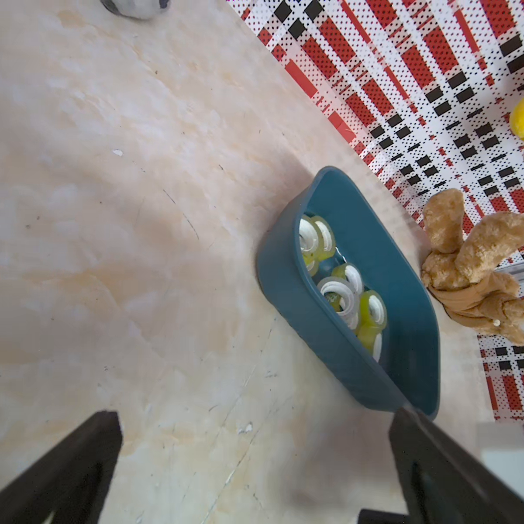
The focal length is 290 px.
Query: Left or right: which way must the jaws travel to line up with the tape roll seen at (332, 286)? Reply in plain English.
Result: Hmm, right.
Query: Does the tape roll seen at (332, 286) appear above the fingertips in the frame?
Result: Yes.
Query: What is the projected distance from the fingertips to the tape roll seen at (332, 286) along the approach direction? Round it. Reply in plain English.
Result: 21 cm forward.
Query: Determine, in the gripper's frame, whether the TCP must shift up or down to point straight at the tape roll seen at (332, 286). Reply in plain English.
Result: It's down.
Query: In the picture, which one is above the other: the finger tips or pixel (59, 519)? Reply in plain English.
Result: The finger tips appear above pixel (59, 519) in the picture.
